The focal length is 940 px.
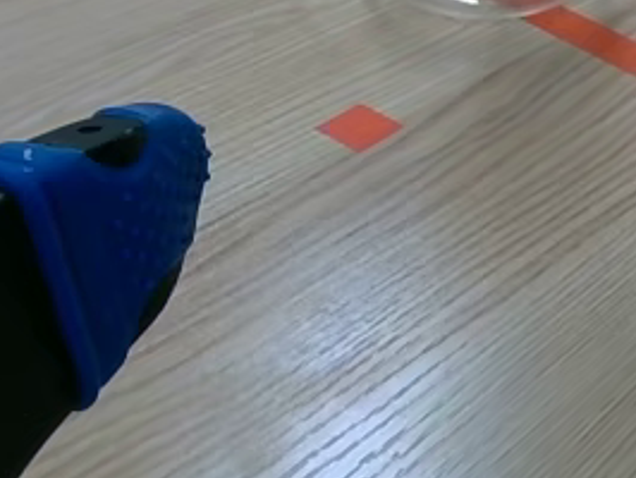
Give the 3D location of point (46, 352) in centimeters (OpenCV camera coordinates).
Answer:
(-2.5, 1.0, 9.4)

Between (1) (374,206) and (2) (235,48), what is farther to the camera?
(2) (235,48)

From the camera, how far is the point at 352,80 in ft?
1.056

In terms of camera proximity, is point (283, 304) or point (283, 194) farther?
point (283, 194)

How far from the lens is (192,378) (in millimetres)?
231

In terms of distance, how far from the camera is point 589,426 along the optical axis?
211 millimetres

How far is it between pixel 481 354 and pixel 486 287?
0.023 m

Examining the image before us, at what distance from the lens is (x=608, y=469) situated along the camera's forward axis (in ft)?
0.665

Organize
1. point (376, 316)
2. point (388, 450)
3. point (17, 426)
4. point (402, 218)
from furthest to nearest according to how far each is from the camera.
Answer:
point (402, 218)
point (376, 316)
point (388, 450)
point (17, 426)

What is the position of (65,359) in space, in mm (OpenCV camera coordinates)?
(-24, 11, 97)

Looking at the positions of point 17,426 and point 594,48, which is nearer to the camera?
point 17,426

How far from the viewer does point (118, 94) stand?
0.322m

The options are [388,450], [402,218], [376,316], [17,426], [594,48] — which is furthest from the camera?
[594,48]

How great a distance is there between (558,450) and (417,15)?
0.646ft

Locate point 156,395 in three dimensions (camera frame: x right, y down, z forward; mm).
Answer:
(-36, 35, 229)

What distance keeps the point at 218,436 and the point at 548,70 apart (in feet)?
0.581

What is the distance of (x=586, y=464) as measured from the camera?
0.204 meters

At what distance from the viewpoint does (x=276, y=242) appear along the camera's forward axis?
0.866 ft

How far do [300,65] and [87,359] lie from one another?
24.3 cm

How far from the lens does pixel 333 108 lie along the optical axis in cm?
31.0

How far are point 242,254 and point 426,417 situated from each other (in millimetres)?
73

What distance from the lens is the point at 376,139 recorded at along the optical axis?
11.67 inches

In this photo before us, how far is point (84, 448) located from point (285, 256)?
0.070m
